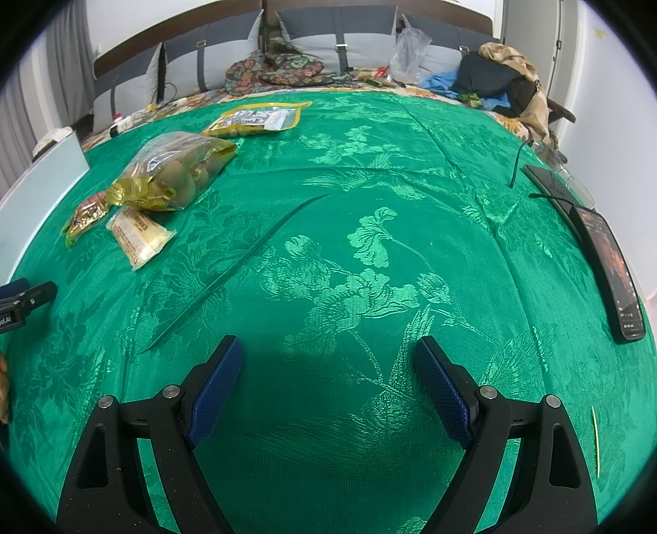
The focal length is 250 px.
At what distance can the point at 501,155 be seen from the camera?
0.26 m

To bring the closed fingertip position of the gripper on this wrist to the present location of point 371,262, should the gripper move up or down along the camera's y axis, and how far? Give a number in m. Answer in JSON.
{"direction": "up", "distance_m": 0.042}

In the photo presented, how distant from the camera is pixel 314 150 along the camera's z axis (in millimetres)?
238

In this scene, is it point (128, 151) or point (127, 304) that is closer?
point (127, 304)

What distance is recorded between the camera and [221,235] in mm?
164

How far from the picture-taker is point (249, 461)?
8.3 cm

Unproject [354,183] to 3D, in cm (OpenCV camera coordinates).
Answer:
(2.4, -7.2, 19.8)

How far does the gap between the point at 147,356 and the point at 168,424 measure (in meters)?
0.08

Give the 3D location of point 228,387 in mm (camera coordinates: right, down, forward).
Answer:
(-39, 46, 89)

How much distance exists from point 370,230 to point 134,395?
0.18 metres

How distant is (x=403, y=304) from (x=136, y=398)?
0.509 feet

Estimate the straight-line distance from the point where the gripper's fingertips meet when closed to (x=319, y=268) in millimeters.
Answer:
42

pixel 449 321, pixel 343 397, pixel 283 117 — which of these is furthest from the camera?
pixel 283 117

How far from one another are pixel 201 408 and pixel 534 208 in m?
0.30

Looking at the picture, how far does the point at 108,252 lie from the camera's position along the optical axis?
0.16 metres

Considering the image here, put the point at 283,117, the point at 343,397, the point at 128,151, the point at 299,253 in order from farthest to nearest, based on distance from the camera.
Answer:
the point at 128,151 > the point at 283,117 > the point at 299,253 > the point at 343,397

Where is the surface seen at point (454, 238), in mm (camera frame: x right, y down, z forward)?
(90, -23, 159)

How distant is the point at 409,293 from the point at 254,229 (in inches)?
4.26

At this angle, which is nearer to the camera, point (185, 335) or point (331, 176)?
point (185, 335)

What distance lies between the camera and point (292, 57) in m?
0.80

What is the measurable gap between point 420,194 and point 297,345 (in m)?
0.15

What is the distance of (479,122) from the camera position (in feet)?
1.18

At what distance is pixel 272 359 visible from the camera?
0.371 ft

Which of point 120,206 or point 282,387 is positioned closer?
point 282,387

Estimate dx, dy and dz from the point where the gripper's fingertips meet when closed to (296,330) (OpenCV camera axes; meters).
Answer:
(-0.015, -0.007, -0.007)

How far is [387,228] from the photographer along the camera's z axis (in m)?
0.17

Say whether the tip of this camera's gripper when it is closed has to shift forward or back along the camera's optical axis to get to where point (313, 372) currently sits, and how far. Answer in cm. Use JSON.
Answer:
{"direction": "back", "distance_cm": 2.0}
